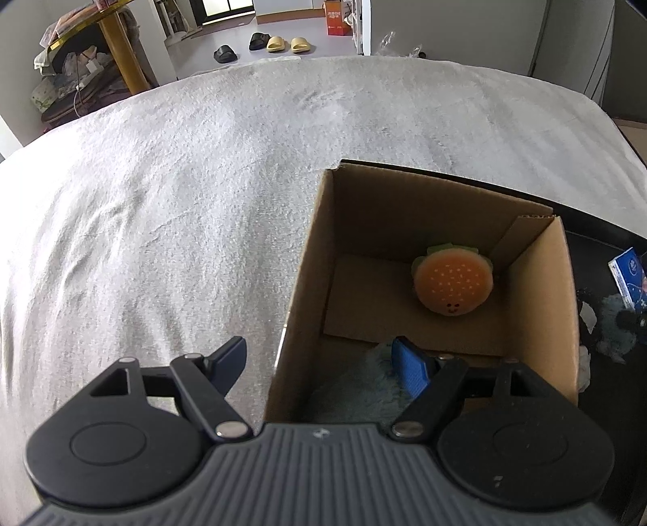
Q: Need to know if point x=172, y=304 is further from the camera than point x=528, y=212.
A) No
B) Yes
A: B
Q: quick check: point x=436, y=389 or point x=89, y=191 closer to cam?
A) point x=436, y=389
B) point x=89, y=191
A: A
Q: From the camera, how far is point x=273, y=13?
A) 261.7 cm
B) 411.1 cm
C) 166.6 cm
D) 646.0 cm
A: C
Q: I'm wondering how far point x=436, y=389 is from point x=89, y=191.
A) 102.8 cm
B) 48.5 cm
A: B
Q: Along the viewing direction, how far away is point x=196, y=178?
A) 31.4 cm
B) 55.6 cm
A: A
